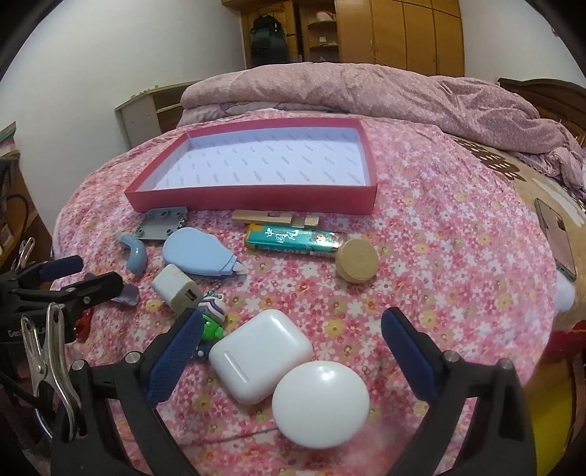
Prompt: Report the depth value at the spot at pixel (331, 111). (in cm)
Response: 67.2

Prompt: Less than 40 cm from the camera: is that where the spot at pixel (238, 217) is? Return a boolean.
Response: True

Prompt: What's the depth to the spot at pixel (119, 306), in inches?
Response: 6.0

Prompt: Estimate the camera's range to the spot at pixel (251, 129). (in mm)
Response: 313

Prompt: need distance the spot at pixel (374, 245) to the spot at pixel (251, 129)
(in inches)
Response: 10.3

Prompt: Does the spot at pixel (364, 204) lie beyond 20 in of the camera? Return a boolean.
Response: False

